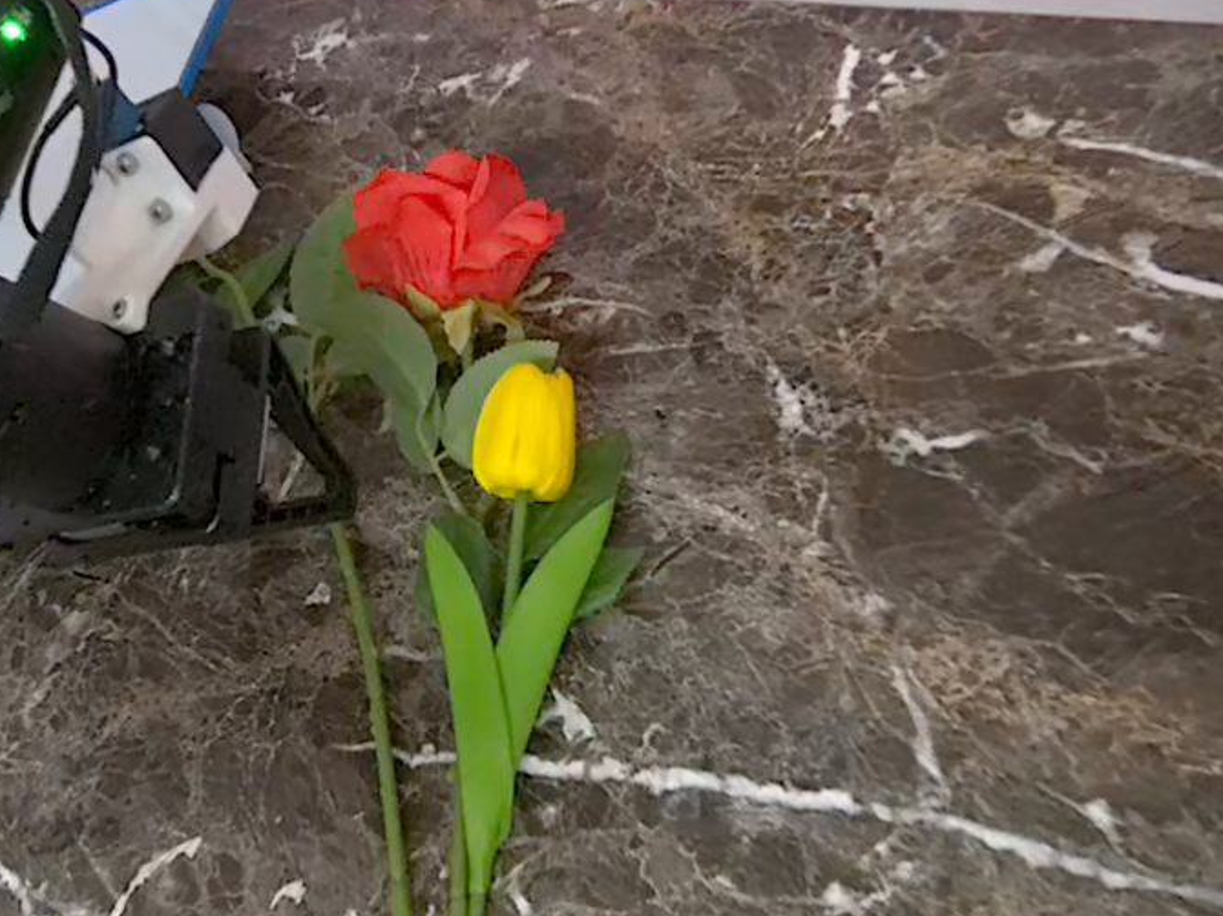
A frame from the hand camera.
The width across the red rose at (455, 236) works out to 5.6 centimetres.
